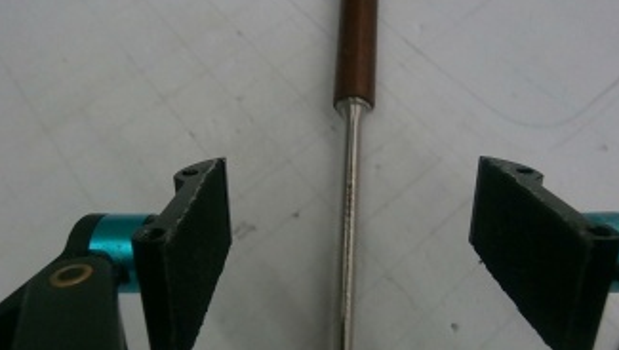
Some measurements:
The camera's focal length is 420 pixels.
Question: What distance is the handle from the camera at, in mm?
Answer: 179

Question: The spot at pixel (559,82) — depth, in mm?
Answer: 181

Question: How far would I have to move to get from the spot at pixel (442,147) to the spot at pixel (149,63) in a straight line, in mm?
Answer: 135

